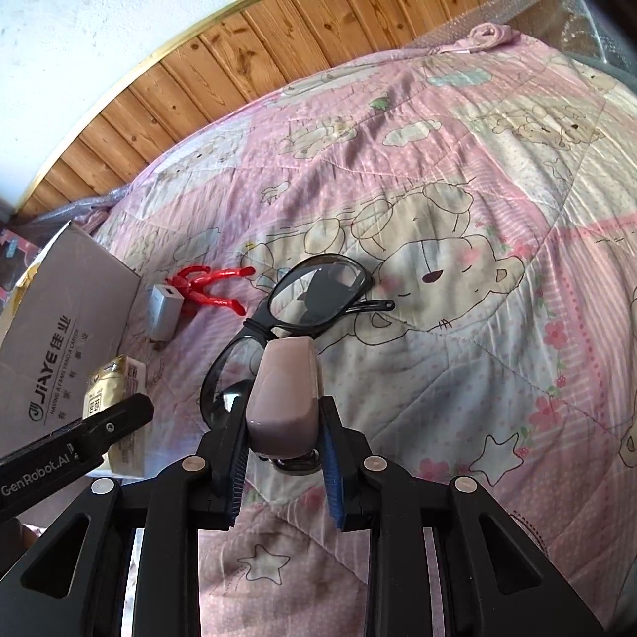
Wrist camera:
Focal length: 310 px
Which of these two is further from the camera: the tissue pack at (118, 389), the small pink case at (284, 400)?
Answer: tissue pack
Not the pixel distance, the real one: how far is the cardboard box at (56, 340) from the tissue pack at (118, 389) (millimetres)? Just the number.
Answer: 138
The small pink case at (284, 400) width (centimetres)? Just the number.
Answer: 2.6
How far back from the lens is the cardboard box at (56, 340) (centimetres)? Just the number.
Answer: 23.4
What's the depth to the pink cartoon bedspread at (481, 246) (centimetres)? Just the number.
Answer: 15.8
